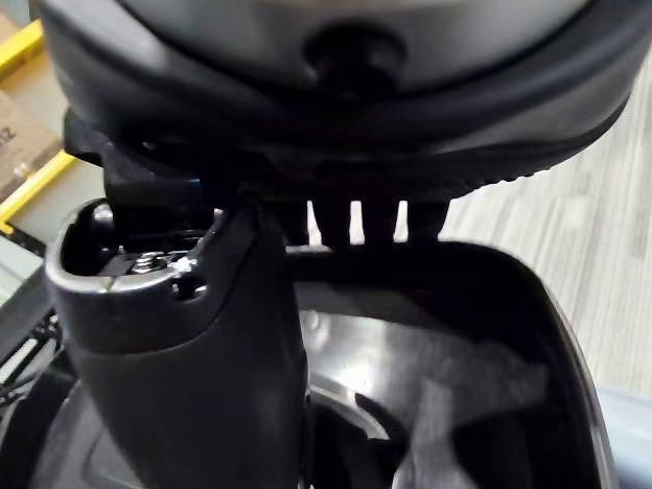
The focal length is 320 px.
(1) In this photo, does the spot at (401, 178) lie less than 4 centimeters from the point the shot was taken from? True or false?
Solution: False.
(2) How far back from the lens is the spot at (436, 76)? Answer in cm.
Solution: 5.2
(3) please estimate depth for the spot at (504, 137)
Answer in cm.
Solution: 5.8
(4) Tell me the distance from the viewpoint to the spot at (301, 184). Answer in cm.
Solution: 6.6
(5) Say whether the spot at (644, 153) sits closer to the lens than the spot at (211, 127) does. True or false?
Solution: False.
